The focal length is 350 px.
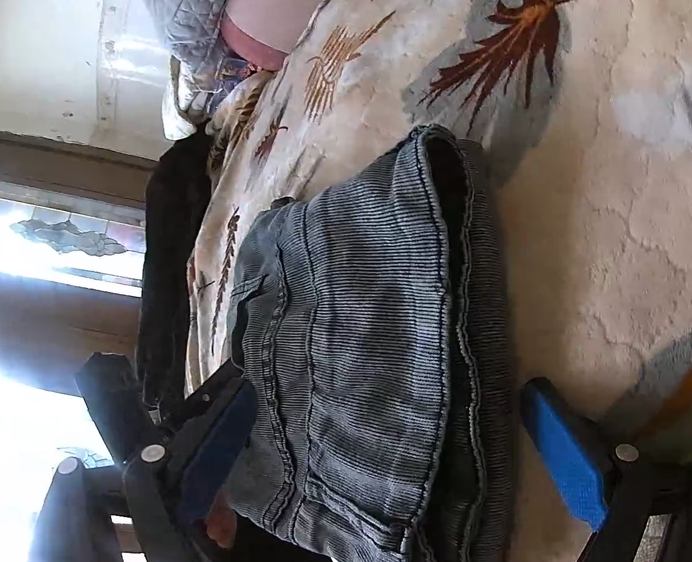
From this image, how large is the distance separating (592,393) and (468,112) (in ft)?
0.448

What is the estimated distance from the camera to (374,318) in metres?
0.125

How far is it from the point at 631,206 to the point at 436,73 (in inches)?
5.59

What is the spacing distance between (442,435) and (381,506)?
0.114ft

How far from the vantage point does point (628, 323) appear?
0.073m

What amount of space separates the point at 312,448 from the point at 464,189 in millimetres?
122

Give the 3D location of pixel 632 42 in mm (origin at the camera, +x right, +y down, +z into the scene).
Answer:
(101, -90, 70)

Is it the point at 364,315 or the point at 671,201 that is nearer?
the point at 671,201

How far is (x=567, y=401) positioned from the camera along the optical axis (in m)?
0.086

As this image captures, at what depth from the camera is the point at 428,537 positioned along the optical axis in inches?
3.56

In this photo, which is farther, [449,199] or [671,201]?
[449,199]

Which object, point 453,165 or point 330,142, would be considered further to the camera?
point 330,142

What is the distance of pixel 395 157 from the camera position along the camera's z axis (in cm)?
12.3

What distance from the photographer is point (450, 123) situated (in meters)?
0.157

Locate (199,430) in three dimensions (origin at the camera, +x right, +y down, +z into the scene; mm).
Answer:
(-40, 39, 79)

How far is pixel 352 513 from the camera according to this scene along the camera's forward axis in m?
0.108

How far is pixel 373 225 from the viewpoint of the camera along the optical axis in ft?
0.417

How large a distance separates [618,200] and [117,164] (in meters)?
1.624

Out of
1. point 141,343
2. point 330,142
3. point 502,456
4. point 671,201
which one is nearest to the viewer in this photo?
point 671,201

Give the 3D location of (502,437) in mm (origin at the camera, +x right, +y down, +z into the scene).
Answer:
(50, 51, 96)

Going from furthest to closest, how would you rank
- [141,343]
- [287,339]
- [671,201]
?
[141,343] → [287,339] → [671,201]

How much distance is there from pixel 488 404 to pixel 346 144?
207mm

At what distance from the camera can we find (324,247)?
147 mm
